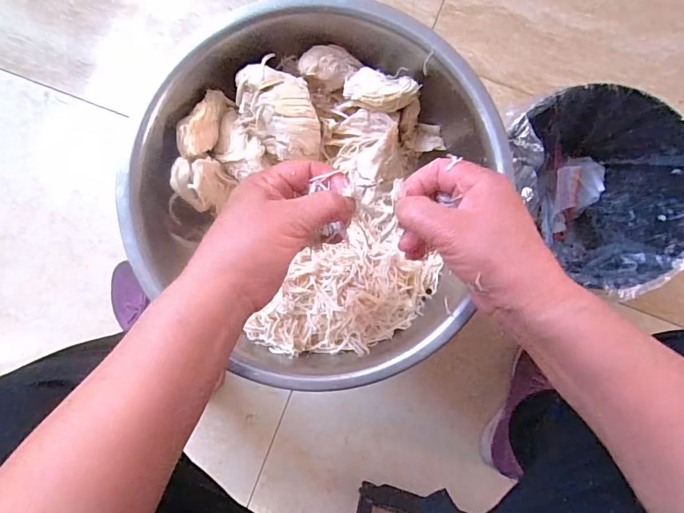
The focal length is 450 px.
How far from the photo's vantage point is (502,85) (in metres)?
0.708

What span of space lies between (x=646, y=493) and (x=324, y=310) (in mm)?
260

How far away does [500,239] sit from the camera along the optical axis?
25.2 cm

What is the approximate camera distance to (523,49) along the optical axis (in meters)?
0.723

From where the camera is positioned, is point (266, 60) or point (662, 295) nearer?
point (266, 60)

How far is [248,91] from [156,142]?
0.094m

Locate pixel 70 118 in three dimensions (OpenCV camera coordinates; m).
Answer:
(-0.447, -0.227, 0.735)

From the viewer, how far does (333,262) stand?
0.414m

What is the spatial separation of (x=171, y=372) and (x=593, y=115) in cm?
50.9

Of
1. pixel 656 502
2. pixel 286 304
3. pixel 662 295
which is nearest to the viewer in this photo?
pixel 656 502

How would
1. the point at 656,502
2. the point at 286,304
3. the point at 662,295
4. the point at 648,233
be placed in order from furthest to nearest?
the point at 662,295 → the point at 648,233 → the point at 286,304 → the point at 656,502

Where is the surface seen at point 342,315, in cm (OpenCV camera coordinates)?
(0.0, 5.4, 40.8)

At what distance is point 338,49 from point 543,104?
22.0cm

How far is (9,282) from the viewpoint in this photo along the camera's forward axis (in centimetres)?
73.7

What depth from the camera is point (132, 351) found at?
24.9 centimetres

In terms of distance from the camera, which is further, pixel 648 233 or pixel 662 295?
pixel 662 295

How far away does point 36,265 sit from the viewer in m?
0.736

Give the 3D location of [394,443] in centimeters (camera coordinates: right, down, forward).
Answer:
(8.0, 28.8, 68.6)

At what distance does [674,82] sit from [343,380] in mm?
709

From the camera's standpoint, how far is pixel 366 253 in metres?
0.419

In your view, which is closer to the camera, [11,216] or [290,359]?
[290,359]

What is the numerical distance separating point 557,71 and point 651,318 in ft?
1.350

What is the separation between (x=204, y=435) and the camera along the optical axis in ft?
2.257
